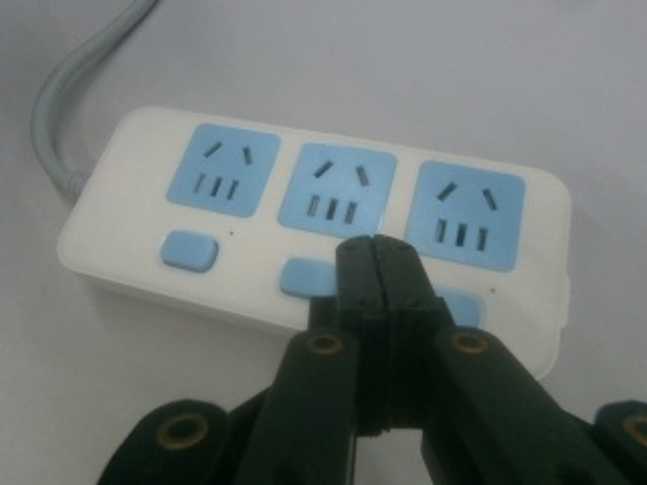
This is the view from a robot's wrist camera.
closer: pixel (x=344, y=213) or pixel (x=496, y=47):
pixel (x=344, y=213)
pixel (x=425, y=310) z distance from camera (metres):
0.076
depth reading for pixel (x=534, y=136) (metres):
0.178
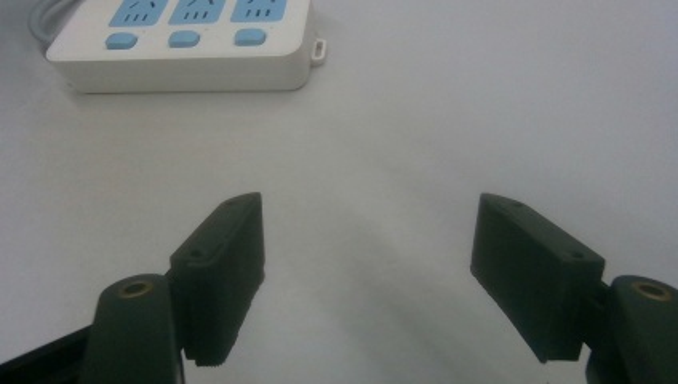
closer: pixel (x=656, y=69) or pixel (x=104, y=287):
pixel (x=104, y=287)
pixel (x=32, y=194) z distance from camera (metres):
0.200
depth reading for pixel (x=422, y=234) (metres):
0.171
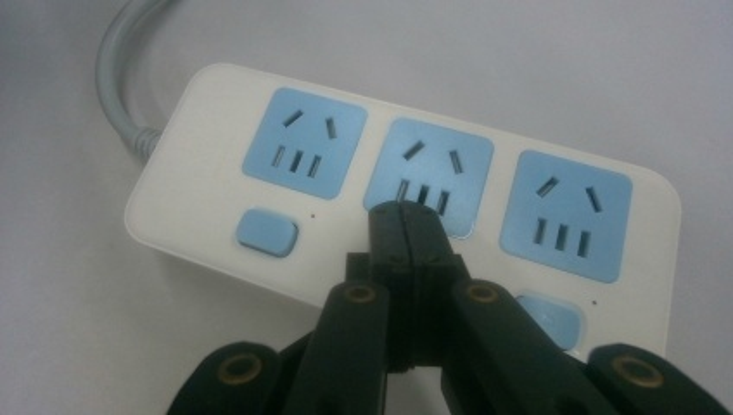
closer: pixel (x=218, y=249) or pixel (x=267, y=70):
pixel (x=218, y=249)
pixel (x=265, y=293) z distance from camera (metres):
0.139
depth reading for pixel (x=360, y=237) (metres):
0.112
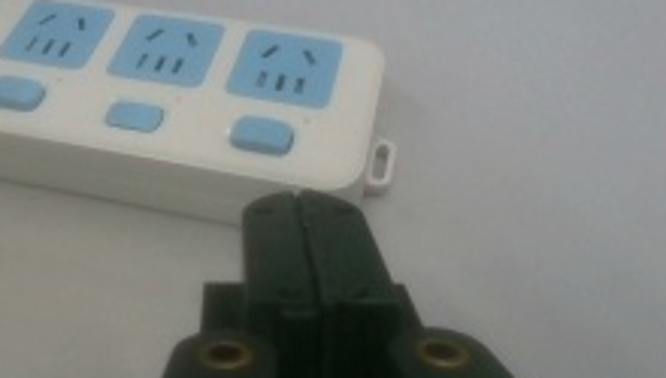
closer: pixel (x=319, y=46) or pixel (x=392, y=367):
pixel (x=392, y=367)
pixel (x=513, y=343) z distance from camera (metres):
0.201
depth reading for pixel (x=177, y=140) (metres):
0.198
